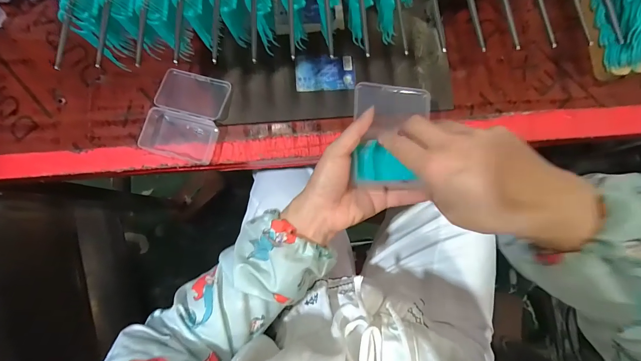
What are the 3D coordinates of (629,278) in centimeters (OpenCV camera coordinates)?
(17.3, 5.5, 17.5)

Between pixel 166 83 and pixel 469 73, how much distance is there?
38.5cm

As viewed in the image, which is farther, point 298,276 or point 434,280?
point 434,280

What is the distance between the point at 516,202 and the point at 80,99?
1.576 ft

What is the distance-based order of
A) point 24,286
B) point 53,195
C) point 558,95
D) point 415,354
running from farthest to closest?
1. point 53,195
2. point 24,286
3. point 558,95
4. point 415,354

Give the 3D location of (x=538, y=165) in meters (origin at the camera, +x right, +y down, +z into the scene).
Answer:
(0.146, -0.010, 0.209)

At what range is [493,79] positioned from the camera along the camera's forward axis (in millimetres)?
406

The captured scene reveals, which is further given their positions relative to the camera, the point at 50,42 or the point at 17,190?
the point at 17,190

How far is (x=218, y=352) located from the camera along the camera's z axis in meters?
0.29

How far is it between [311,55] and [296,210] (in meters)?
0.21

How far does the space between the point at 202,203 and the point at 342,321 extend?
3.198ft

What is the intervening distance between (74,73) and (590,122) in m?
0.66

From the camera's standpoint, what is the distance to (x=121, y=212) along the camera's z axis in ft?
3.56

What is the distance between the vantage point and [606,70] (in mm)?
394

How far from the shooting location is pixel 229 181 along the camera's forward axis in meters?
1.20

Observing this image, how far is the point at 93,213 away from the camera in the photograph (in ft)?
2.90

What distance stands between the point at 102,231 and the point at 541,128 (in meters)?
1.09

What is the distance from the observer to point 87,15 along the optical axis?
10.01 inches

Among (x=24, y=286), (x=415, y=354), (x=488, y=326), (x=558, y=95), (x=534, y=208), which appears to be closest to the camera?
(x=534, y=208)

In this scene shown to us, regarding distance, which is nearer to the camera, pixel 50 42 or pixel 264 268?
pixel 264 268

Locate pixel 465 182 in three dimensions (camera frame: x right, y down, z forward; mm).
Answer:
(104, 1, 224)

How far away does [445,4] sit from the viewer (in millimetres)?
421

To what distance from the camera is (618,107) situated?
0.40m
